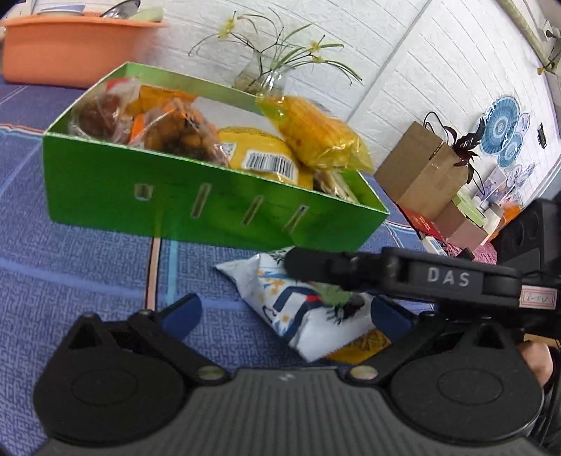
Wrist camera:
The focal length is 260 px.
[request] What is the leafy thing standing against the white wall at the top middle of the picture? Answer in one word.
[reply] Plant
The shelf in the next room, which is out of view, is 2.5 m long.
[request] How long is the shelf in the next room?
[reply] The shelf in the next room is 2.5 m long.
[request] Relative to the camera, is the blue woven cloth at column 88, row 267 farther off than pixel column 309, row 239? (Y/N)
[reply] N
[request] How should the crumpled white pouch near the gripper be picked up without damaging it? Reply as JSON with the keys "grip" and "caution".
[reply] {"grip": "close gently around the middle of the pouch", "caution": "avoid squeezing hard, as it could burst or crush what is inside"}
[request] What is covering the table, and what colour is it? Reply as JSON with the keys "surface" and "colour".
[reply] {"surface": "tablecloth", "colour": "blue"}
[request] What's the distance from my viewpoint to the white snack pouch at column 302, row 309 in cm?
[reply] 14.1
